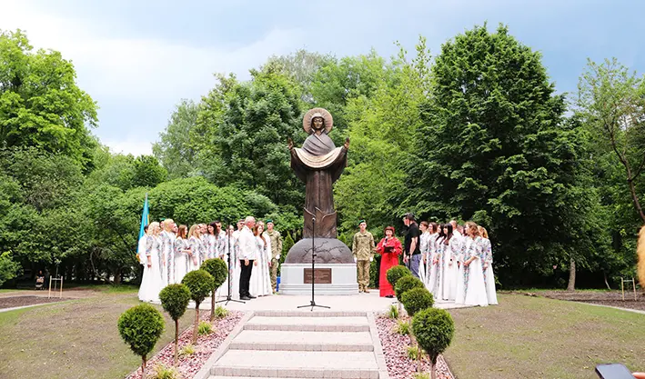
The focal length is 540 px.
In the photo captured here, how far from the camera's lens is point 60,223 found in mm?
28672

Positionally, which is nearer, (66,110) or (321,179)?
(321,179)

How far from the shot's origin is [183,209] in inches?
1023

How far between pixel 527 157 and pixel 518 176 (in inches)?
74.2

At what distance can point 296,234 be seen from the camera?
31.6m

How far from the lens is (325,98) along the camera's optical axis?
132ft

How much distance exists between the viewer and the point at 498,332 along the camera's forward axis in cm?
1012

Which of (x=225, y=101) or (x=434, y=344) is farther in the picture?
(x=225, y=101)

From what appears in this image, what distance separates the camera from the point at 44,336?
10.0 m

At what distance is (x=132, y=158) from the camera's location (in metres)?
38.8

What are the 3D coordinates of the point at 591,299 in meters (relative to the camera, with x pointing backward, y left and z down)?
(-18.44, -9.15, 3.74)

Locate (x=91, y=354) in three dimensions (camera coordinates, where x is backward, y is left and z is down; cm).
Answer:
(-886, 377, 270)

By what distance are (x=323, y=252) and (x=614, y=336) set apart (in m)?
8.28

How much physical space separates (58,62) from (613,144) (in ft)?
108

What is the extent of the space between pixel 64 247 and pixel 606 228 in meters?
27.9

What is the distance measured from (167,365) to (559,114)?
20.6 metres

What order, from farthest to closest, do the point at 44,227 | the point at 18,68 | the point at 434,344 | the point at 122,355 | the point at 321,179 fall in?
1. the point at 18,68
2. the point at 44,227
3. the point at 321,179
4. the point at 122,355
5. the point at 434,344

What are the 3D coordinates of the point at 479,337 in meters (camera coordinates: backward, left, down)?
(-9.73, -2.82, 2.66)

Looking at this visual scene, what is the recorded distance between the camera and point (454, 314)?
11703mm

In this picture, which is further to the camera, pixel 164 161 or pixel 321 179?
pixel 164 161

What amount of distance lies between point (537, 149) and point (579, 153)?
6.77 ft

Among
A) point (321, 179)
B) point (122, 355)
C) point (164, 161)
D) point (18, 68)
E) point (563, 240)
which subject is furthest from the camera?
point (164, 161)

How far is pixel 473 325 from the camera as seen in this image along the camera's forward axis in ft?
34.8
